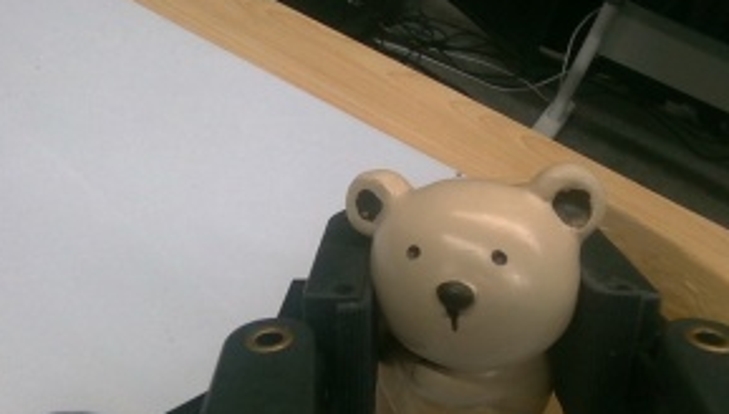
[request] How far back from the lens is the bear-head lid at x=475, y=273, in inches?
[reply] Looks like 3.0 in.
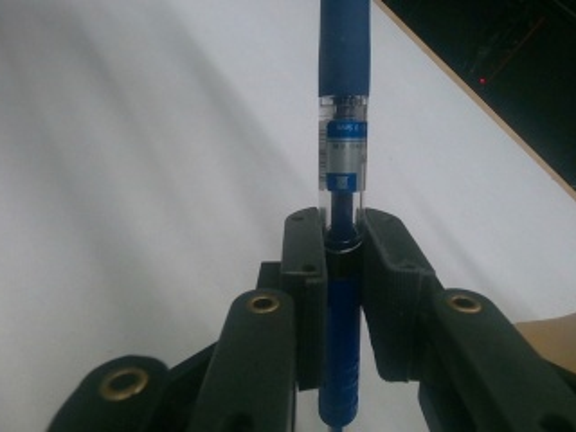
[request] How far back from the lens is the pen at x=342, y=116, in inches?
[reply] Looks like 3.1 in.
